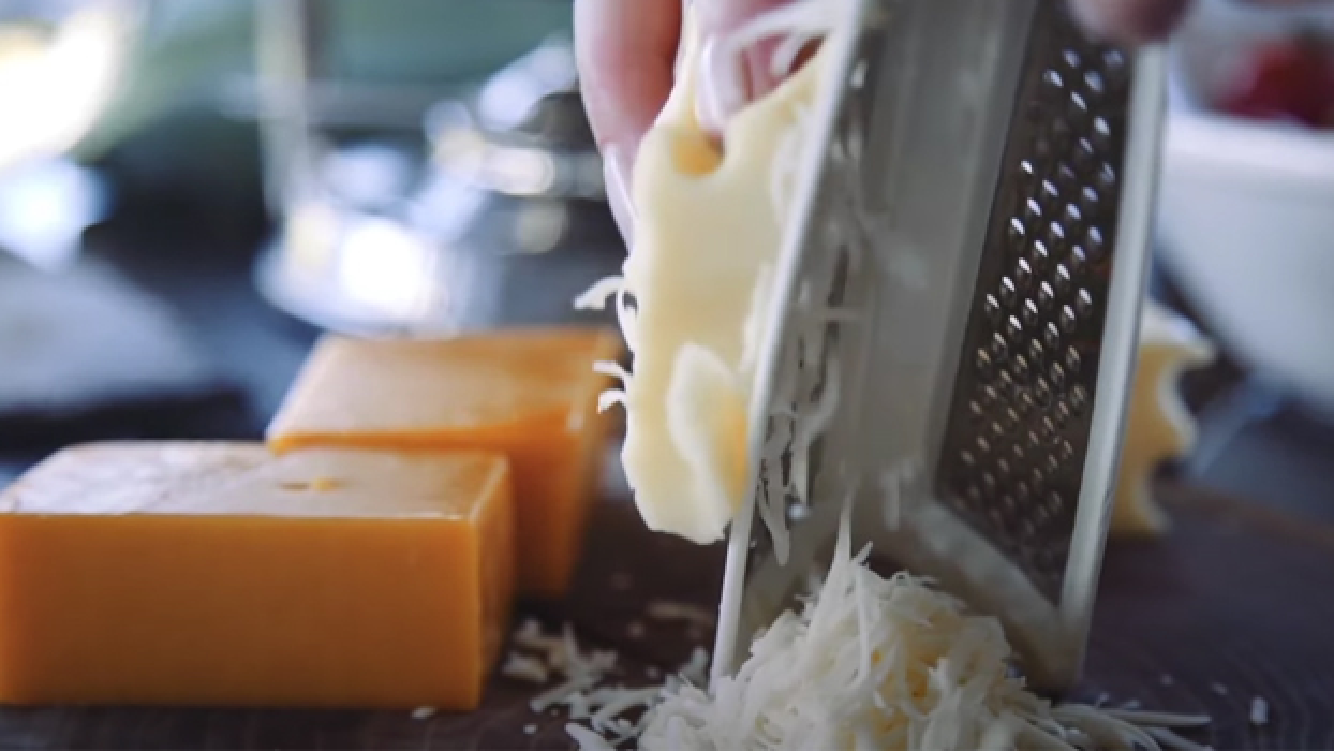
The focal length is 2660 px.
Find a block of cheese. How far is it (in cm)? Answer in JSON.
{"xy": [700, 297], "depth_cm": 45.0}
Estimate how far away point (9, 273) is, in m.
0.736
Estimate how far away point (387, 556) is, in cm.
50.3
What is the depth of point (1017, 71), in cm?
46.8
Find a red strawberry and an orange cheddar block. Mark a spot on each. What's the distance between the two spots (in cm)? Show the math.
Red strawberry: pixel (1290, 84), depth ≈ 65.6 cm
Orange cheddar block: pixel (475, 415), depth ≈ 55.5 cm
Difference in the image plane ≈ 20.5 cm
Depth difference = 65.6 - 55.5 = 10.1 cm
Distance = √(difference in the image plane² + depth difference²) = √(20.5² + 10.1²) = 22.9 cm
